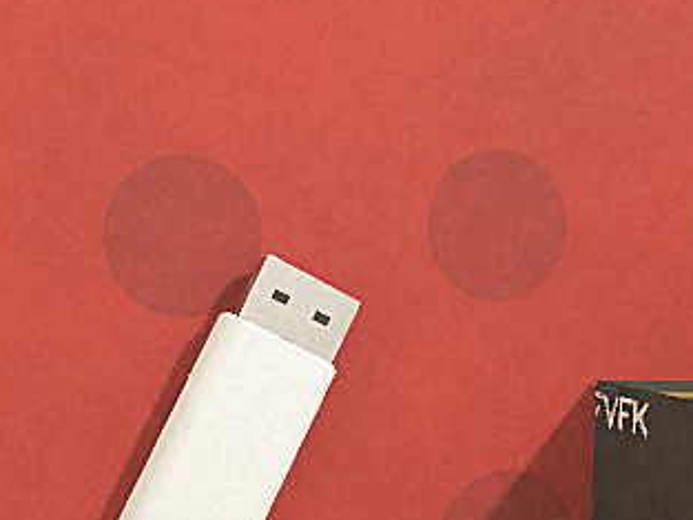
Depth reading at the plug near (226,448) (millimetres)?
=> ~151 millimetres
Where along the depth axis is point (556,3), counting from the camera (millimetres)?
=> ~174 millimetres
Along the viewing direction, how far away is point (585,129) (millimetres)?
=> ~176 millimetres
